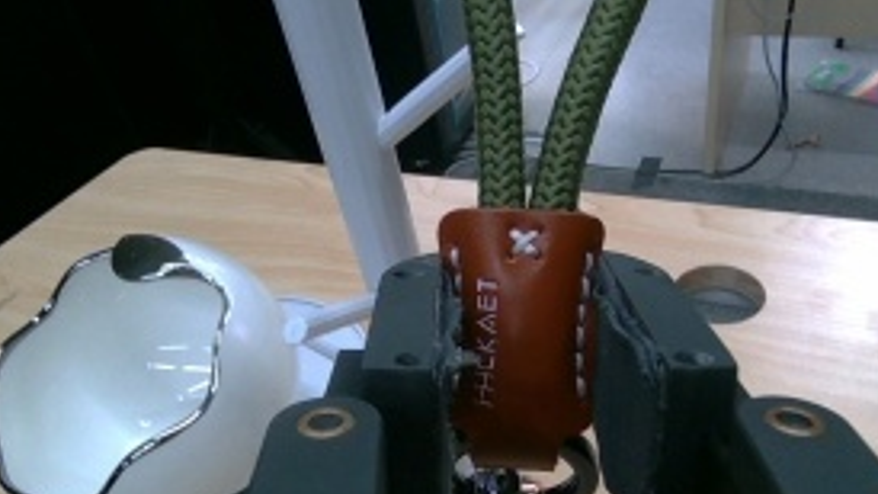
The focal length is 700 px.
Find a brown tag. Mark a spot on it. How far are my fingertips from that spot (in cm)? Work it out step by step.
Where the fingertips would meet: at (518, 316), depth ≈ 11.2 cm
Brown tag: at (517, 251), depth ≈ 9.6 cm
Forward = object depth - fingertip depth = 9.6 - 11.2 = -1.6 cm
Right of the fingertips ≈ -0.1 cm
Down from the fingertips ≈ -1.0 cm
Straight-line distance = sqrt(forward^2 + right^2 + down^2) = sqrt((-1.6)^2 + (-0.1)^2 + (-1.0)^2) = 1.9 cm
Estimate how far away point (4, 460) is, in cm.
29.0
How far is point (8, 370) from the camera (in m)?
0.312
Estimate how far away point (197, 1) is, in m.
1.361
